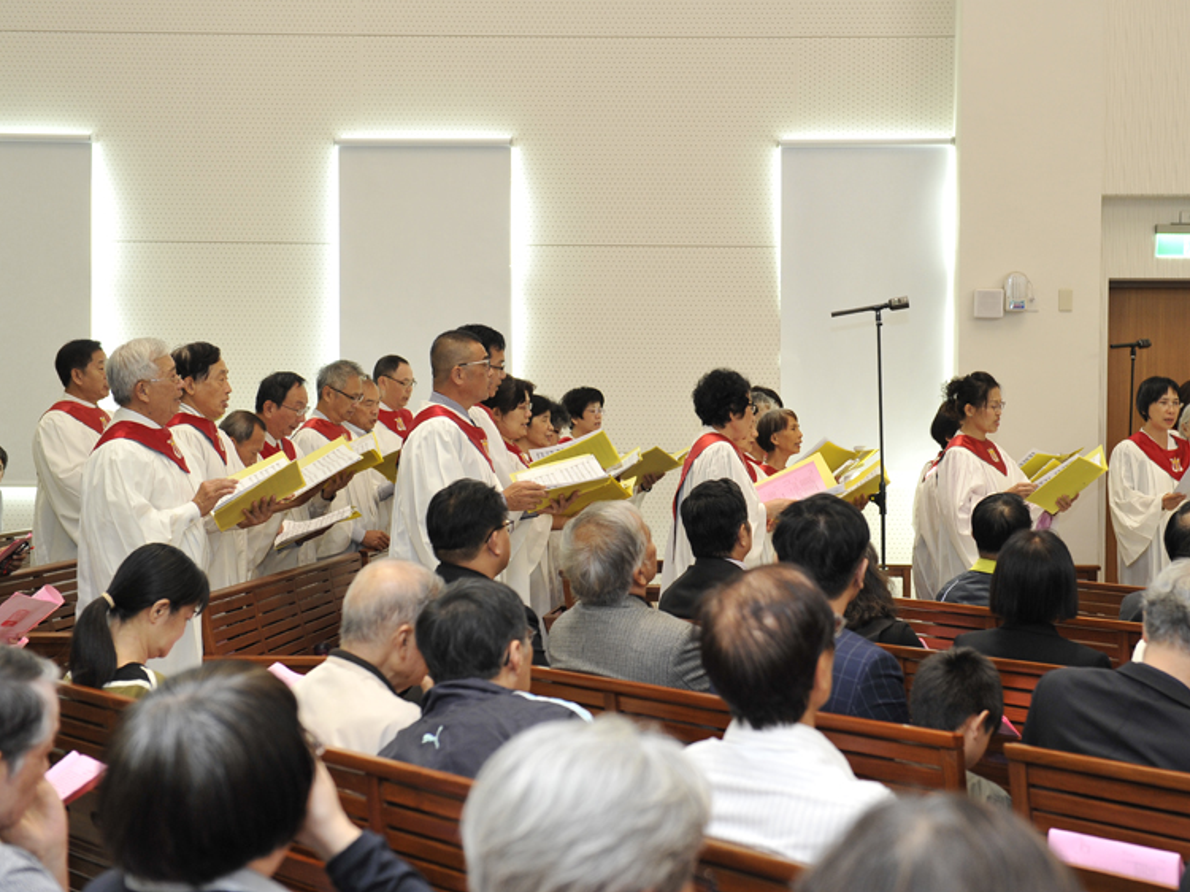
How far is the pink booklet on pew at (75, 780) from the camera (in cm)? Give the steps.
Edges: (58, 794), (102, 762)
Actual size ≈ 8.8 cm
Size in pixels = √((102 − 58)² + (794 − 762)²) = 54 px
Focal length ≈ 1280 px
Distance from the camera = focal length × actual size ÷ size in pixels = 1280 × 8.8 ÷ 54 = 208.6 cm
